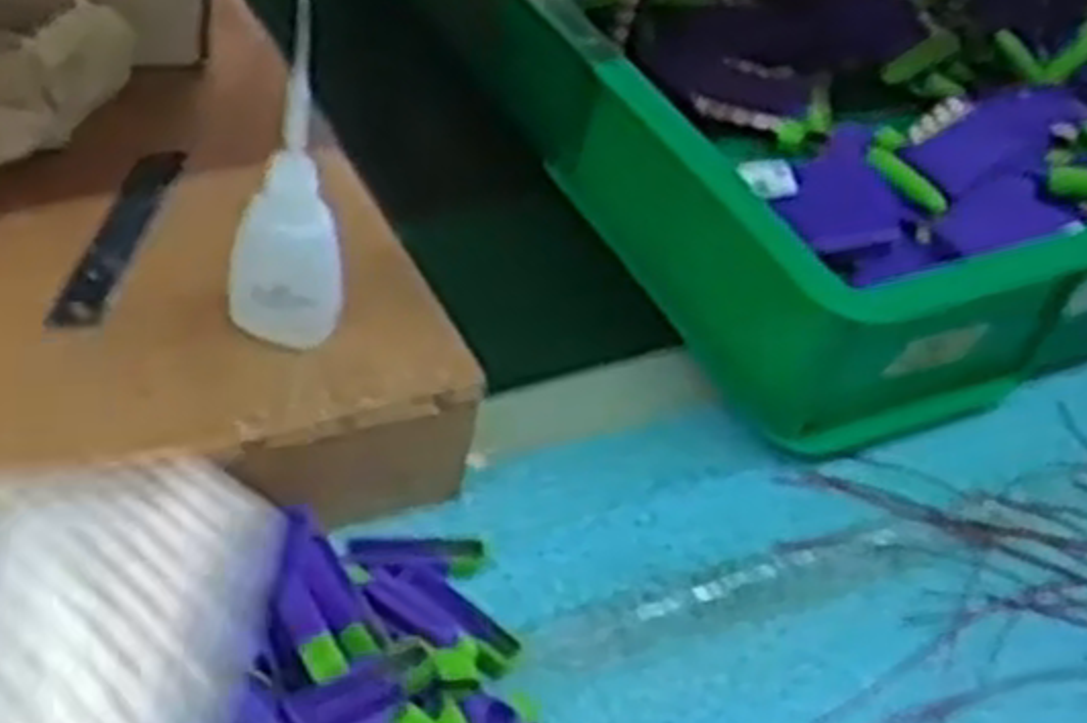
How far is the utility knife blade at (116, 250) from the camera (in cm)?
53.7
